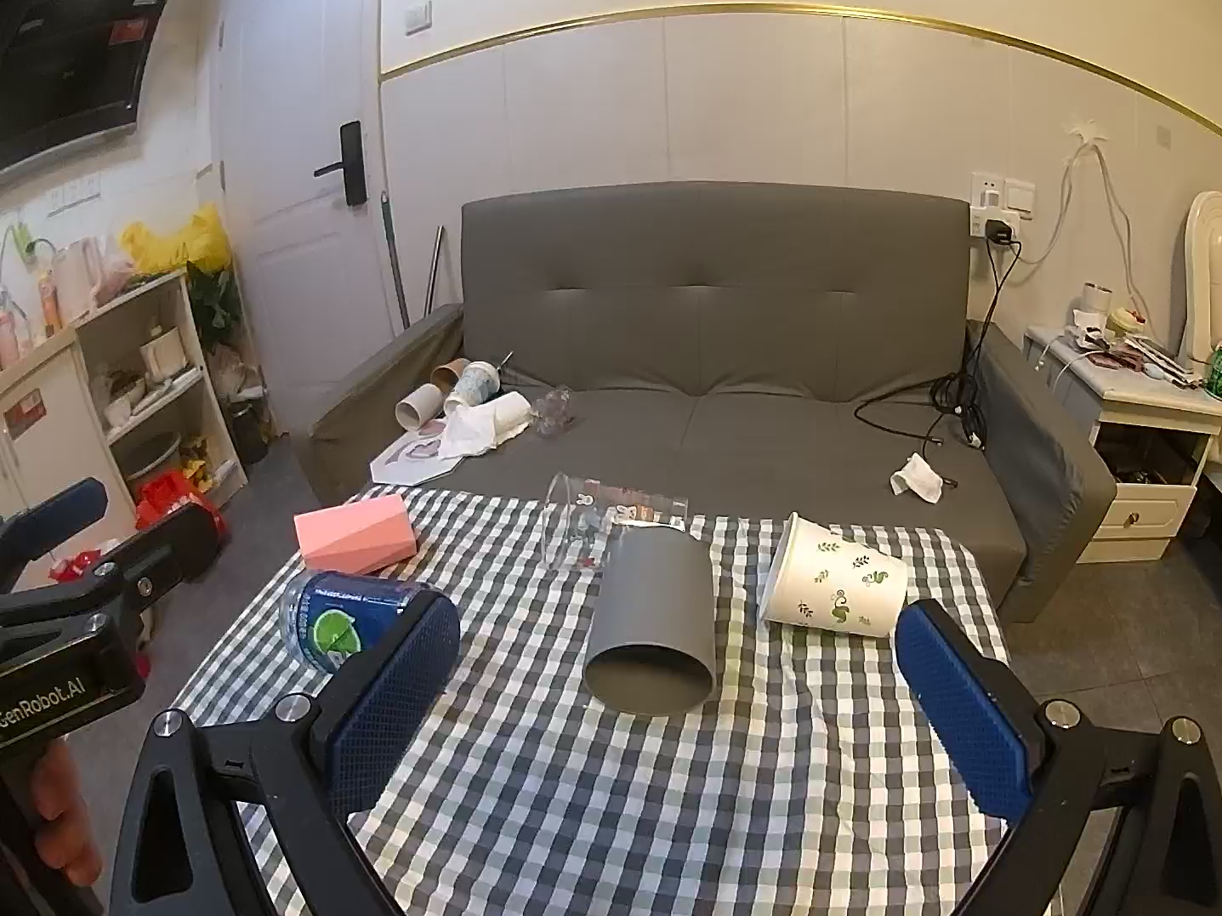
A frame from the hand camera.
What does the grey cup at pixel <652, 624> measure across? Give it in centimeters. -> Something like 6.5 centimeters.
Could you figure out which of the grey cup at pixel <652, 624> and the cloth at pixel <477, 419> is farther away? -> The cloth is the more distant one.
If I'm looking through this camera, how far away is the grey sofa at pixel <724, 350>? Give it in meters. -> About 1.086 meters.
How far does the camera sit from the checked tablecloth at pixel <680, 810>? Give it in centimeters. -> 22.0 centimeters from the camera.
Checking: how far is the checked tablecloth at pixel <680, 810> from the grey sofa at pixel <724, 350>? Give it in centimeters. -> 95.2 centimeters or so.
